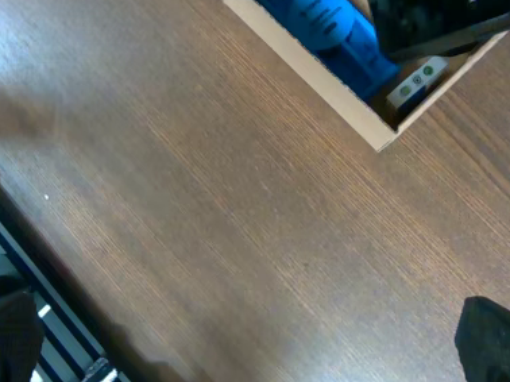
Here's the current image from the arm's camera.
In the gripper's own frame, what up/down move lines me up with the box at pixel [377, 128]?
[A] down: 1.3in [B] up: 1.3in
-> A
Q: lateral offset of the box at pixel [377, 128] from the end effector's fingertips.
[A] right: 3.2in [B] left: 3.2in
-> A
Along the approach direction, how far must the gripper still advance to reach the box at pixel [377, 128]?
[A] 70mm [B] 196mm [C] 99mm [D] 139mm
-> B
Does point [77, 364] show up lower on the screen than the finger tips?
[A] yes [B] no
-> A
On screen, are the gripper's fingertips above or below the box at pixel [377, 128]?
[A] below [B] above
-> A
